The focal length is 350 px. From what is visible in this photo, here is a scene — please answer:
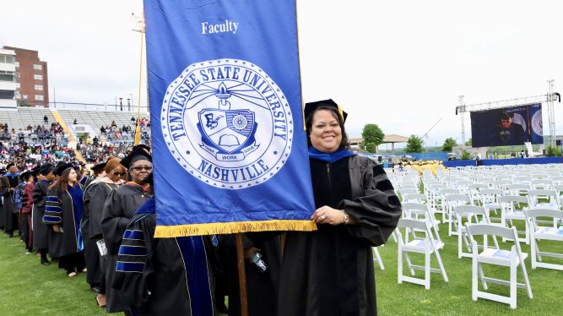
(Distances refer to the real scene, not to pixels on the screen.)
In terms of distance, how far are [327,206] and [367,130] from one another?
72.6 metres

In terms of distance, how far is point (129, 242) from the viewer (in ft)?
7.52

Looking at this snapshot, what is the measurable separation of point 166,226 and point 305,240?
0.78m

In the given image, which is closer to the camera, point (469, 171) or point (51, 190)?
point (51, 190)

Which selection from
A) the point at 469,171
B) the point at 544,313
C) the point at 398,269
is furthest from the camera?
the point at 469,171

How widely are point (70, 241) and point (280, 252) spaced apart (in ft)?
16.6

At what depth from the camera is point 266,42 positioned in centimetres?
194

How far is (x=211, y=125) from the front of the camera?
75.0 inches

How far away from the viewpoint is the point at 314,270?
79.1 inches

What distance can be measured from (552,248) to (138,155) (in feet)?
21.3

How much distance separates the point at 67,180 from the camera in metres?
6.10

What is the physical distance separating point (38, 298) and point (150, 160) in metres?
3.46

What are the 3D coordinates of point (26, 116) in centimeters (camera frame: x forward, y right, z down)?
(4147, -2980, -488)

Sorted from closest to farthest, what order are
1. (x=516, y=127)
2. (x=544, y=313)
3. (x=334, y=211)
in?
(x=334, y=211), (x=544, y=313), (x=516, y=127)

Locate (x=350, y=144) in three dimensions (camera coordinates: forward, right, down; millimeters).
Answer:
(2283, 446, -84)

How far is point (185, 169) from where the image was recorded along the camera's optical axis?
6.23 ft

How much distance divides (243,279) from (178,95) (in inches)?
44.2

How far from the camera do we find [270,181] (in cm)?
194

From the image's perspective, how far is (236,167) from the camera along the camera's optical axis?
6.23ft

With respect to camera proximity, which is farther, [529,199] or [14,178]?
[14,178]

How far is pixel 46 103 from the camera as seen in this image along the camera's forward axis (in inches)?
1981

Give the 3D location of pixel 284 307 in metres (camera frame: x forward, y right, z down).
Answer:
(2.05, 0.01, 0.86)

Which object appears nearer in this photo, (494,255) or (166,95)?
(166,95)
